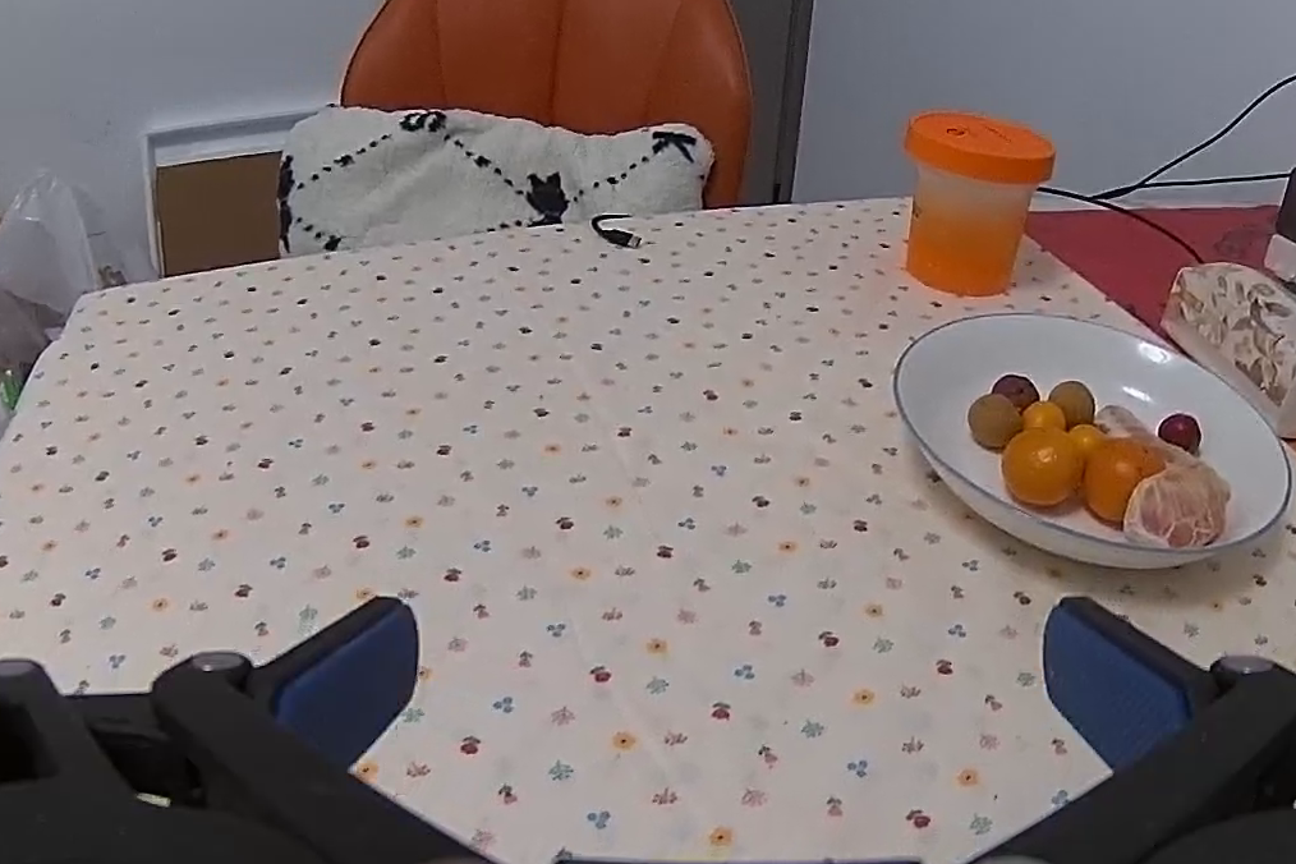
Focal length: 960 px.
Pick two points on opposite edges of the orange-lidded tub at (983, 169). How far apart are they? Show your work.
Real span: about 7.8 cm
Opposite edges: (911, 203), (1029, 203)
Apparent span = 1029 - 911 = 118 px
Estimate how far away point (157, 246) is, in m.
1.496
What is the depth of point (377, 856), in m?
0.061
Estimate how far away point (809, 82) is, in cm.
195.3
